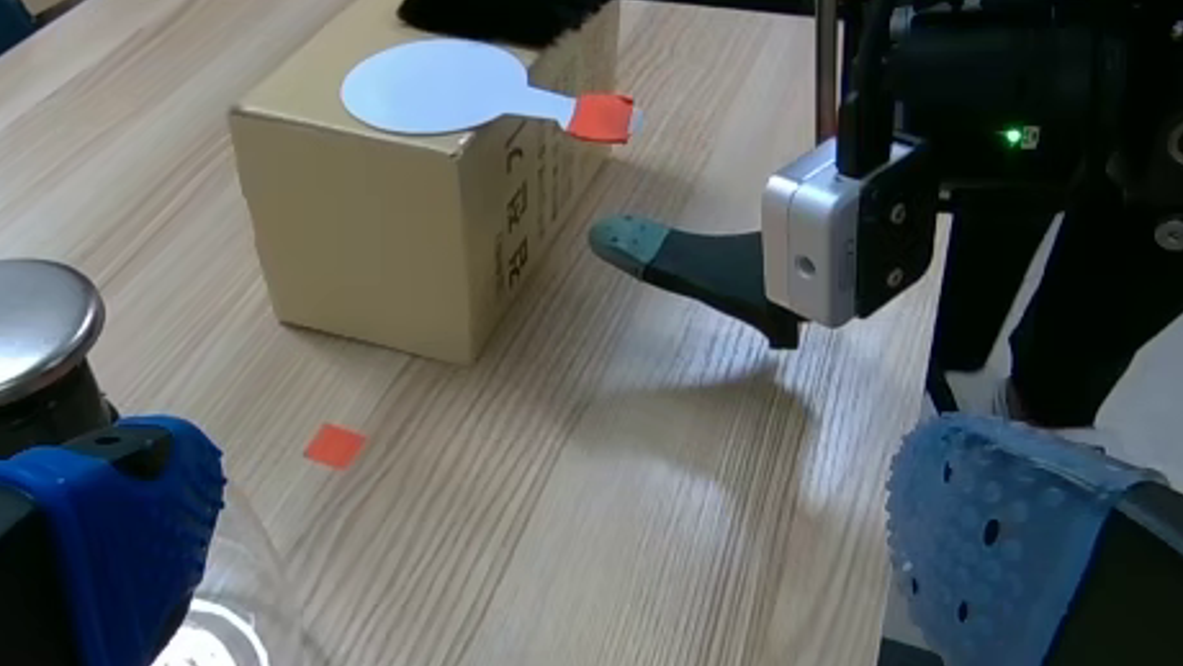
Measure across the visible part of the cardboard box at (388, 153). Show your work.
Physical size ≈ 12.8 cm
Edge pixels: (301, 50), (512, 299)
Apparent size = √((512 - 301)² + (299 - 50)²) = 326 px
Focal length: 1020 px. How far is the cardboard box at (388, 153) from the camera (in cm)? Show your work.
Depth = focal length · physical size / apparent size = 1020 · 12.8 / 326 = 40.0 cm
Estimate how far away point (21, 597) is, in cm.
8.8
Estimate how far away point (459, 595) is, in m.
0.336
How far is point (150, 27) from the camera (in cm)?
65.4
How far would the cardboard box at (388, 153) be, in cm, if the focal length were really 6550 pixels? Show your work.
Depth = focal length · physical size / apparent size = 6550 · 12.8 / 326 = 257.2 cm
